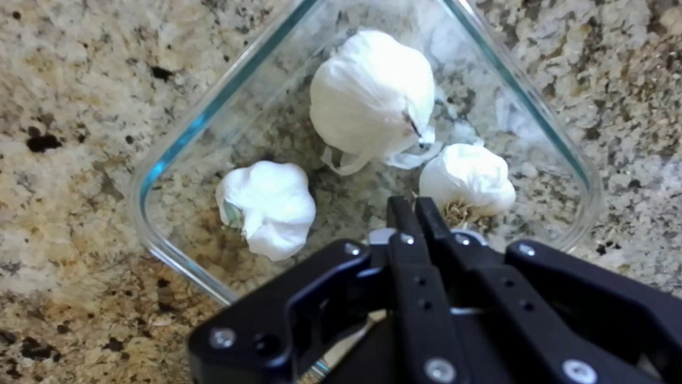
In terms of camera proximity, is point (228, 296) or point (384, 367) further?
point (228, 296)

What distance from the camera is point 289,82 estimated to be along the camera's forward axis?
21.1cm

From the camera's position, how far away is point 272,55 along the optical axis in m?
0.21

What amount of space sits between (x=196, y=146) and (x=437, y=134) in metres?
0.14

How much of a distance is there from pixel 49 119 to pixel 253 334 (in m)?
0.20

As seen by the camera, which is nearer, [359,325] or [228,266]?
[359,325]

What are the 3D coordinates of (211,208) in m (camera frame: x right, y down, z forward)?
(-0.078, 0.009, 0.232)

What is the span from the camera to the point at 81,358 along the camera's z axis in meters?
0.26

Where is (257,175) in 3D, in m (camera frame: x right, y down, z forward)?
(-0.042, -0.009, 0.191)

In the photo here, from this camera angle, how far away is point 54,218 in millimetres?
227

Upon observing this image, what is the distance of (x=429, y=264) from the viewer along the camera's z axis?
0.11 meters

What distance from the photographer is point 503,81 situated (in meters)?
0.22

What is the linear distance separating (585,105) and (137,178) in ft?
0.86

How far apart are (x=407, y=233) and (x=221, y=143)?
133mm

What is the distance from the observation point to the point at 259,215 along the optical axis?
0.614 feet

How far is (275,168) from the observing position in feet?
0.65

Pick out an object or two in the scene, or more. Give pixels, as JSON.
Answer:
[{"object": "glass bowl", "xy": [197, 124]}]

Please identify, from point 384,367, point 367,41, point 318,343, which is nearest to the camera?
point 384,367
